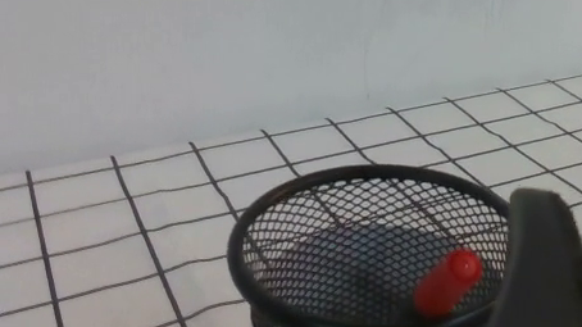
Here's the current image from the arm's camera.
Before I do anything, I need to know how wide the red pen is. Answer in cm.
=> 1.1 cm
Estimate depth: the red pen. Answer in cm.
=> 19.8 cm
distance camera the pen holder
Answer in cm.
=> 28.0 cm
